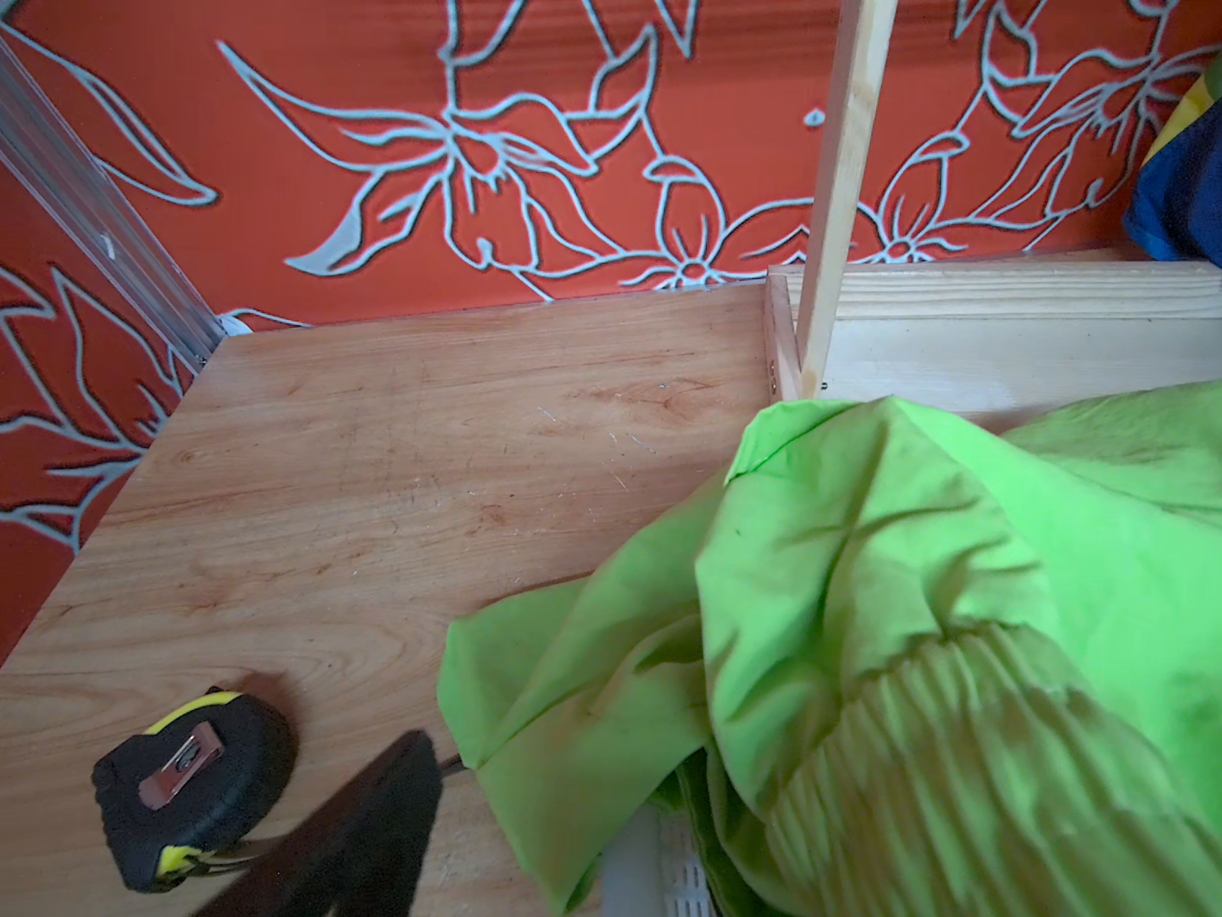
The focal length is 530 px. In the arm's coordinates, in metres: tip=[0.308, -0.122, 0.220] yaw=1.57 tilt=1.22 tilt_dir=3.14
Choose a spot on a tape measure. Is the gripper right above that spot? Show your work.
Tape measure: at (188, 783)
Going straight down, the gripper lands at: (692, 893)
Gap right in the picture ≈ -0.236 m
Gap up in the picture ≈ 0.038 m
Picture right, in the arm's axes = (cos(yaw), sin(yaw)) = (cos(1.57), sin(1.57)) = (0.001, 1.000)
Picture up, in the arm's axes = (-sin(yaw), cos(yaw)) = (-1.000, 0.001)
Move = gap right · picture right + gap up · picture up = -0.236 · (0.001, 1.000) + 0.038 · (-1.000, 0.001) = (-0.038, -0.236) m
Goal = tip + move = (0.308, -0.122) + (-0.038, -0.236) = (0.270, -0.358) m
Distance to move = √((-0.038)² + (-0.236)²) = 0.239 m
Lined up (within 0.02 m)? 0.239 ≥ 0.02, so no
